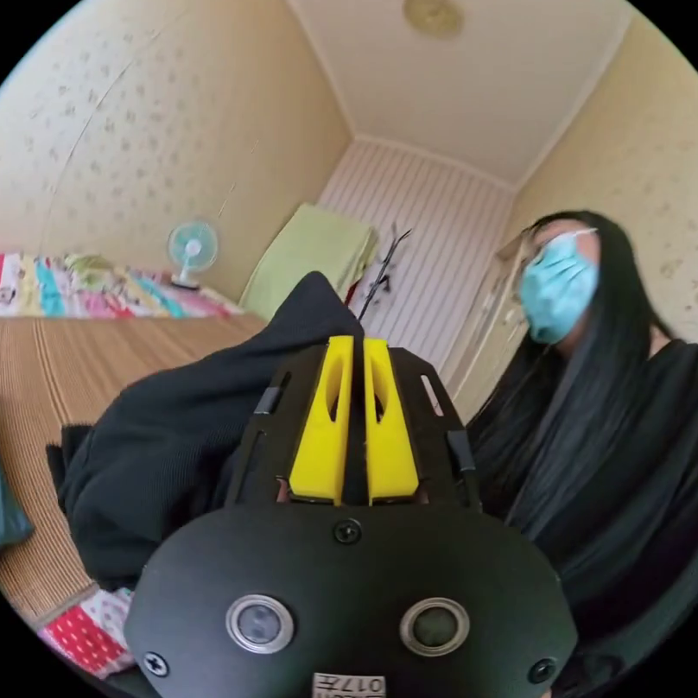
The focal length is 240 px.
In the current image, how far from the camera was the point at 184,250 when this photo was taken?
4.569 ft

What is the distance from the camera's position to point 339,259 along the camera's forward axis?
2461 mm

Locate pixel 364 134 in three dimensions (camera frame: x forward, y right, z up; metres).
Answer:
(2.432, 0.183, 2.791)

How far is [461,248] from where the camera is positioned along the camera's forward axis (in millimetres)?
2475

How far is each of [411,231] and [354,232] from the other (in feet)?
2.286

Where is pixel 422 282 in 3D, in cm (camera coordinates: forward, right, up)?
(265.8, 84.7, 75.7)

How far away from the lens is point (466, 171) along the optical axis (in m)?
2.289

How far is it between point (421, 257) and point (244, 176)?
2.043m

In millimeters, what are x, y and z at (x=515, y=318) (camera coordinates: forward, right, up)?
(1276, 1016, 182)

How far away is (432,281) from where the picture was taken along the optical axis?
103.46 inches

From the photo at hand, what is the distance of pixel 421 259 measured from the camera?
2615 millimetres

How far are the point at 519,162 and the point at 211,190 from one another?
3086 mm

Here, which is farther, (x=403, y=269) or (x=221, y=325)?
(x=403, y=269)

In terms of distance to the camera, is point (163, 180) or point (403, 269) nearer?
point (163, 180)

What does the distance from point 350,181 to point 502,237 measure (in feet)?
6.537

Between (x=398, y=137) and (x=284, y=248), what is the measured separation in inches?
79.20

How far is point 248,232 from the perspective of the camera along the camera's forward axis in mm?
2140

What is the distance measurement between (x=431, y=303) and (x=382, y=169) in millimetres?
1818

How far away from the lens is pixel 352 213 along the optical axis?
107.66 inches

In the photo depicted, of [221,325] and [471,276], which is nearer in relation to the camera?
[221,325]

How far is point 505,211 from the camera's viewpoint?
7.380 feet
